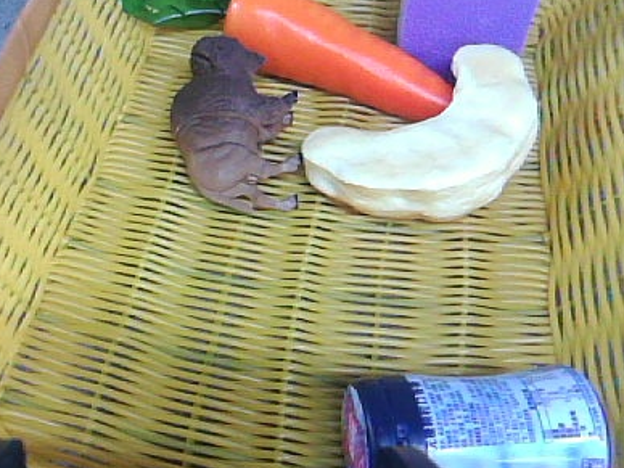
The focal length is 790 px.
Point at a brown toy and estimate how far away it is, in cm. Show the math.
Position in the image: (222, 121)
Edge pixels: (171, 126), (290, 121)
Apparent size = √((290 - 171)² + (126 - 121)²) = 119 px
Physical size ≈ 5.9 cm
Distance from the camera = focal length · physical size / apparent size = 790 · 5.9 / 119 = 39.2 cm
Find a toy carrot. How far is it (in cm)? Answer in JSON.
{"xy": [311, 45], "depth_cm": 39.3}
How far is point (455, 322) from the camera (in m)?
0.332
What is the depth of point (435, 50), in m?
0.396
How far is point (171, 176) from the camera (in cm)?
37.8
